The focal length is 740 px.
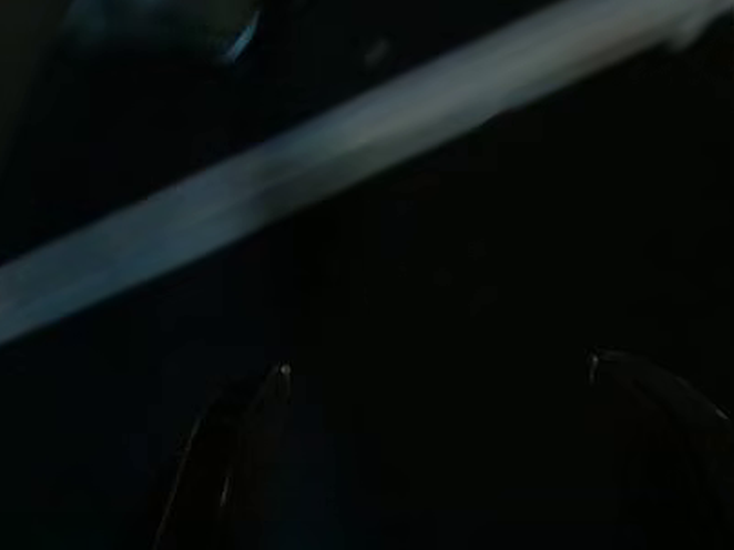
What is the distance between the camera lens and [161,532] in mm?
70

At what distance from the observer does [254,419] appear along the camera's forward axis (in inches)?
3.55

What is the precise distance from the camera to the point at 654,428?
0.280 feet

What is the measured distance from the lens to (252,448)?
3.41 inches

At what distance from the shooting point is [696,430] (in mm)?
81

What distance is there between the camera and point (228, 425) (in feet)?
0.28
